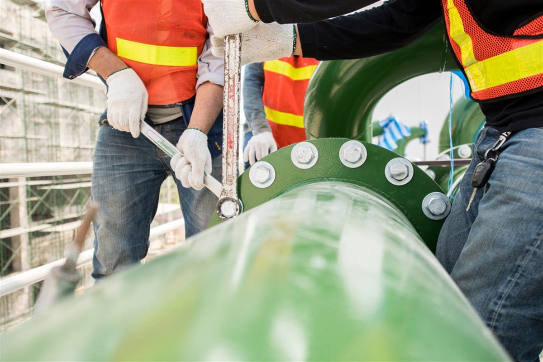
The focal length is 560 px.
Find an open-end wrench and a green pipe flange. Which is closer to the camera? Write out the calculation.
Open-end wrench: at (230, 130), depth: about 131.1 cm
Green pipe flange: at (350, 176), depth: about 117.6 cm
Compare the depths: 117.6 < 131.1
Closer: green pipe flange
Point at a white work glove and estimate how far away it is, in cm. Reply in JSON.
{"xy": [261, 42], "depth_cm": 143.5}
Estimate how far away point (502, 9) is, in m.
1.083
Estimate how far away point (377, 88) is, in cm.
176.6
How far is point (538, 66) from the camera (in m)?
1.059
